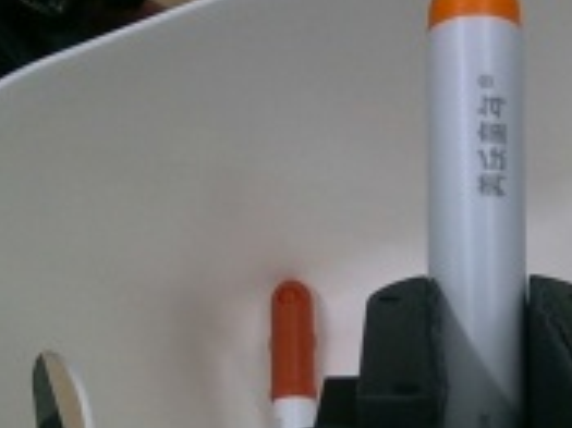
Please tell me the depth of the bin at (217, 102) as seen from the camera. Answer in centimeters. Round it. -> 20
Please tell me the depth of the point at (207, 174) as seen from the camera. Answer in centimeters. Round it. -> 22
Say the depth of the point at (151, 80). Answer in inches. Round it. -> 7
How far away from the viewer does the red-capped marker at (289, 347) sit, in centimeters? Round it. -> 26
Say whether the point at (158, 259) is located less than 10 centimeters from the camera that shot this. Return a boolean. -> False
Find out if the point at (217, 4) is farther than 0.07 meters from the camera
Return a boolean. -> True
